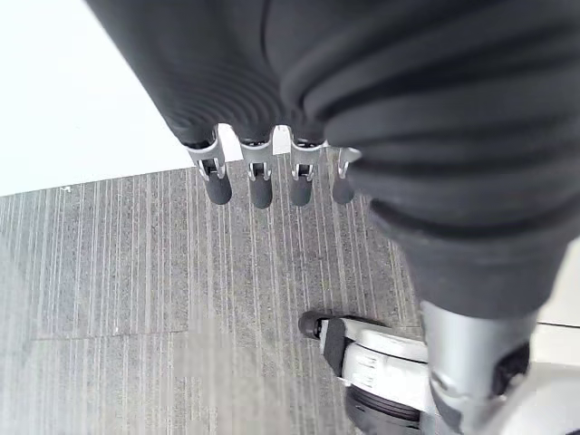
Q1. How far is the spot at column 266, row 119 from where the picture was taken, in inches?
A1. around 3.7 in

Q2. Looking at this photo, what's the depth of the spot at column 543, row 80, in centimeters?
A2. around 5.3 cm

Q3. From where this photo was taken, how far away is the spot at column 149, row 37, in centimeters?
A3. around 6.2 cm

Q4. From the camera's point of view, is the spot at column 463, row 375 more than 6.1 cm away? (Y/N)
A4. Y

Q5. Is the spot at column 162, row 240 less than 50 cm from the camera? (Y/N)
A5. N

